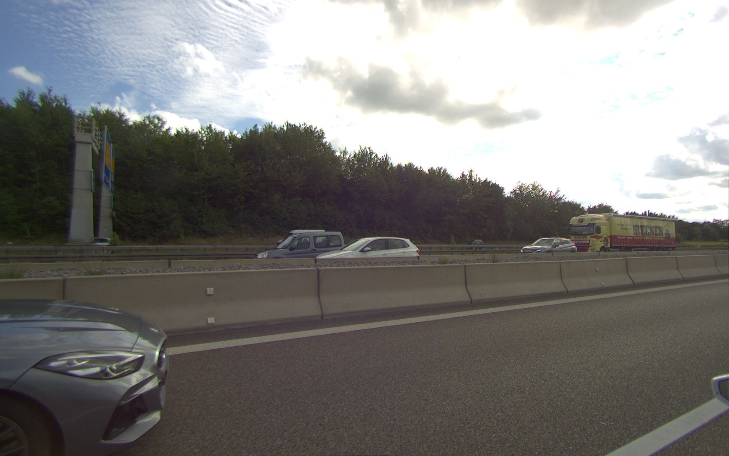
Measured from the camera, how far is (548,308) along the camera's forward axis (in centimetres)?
726

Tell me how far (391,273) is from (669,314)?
5.17m

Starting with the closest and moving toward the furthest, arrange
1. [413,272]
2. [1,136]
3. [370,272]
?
[370,272], [413,272], [1,136]

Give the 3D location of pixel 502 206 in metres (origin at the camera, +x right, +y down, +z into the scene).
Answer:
(26.06, -4.58, 71.93)

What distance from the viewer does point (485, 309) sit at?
23.3 feet

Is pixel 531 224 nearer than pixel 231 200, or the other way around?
pixel 231 200

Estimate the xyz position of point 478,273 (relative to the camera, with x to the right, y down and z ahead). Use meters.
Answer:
(2.54, 0.94, 8.56)

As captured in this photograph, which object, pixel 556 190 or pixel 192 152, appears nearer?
pixel 192 152

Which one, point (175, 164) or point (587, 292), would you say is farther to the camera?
point (175, 164)

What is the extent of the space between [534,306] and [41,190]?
1930 inches

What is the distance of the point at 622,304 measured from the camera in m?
7.89

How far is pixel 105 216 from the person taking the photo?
3714 cm

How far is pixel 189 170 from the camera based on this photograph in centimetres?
4391

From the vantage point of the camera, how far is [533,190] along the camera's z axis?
7793 centimetres

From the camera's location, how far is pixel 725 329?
19.4 ft

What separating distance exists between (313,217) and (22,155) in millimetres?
31733

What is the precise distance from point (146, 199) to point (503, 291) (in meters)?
43.1

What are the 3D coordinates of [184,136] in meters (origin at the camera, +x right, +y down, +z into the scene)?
(-21.72, -10.80, 44.50)

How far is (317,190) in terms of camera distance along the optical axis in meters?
60.3

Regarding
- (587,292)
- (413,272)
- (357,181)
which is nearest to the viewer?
(413,272)

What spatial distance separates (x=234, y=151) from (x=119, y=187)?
1557 cm

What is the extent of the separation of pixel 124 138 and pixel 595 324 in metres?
52.4

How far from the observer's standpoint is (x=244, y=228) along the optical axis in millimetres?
46876
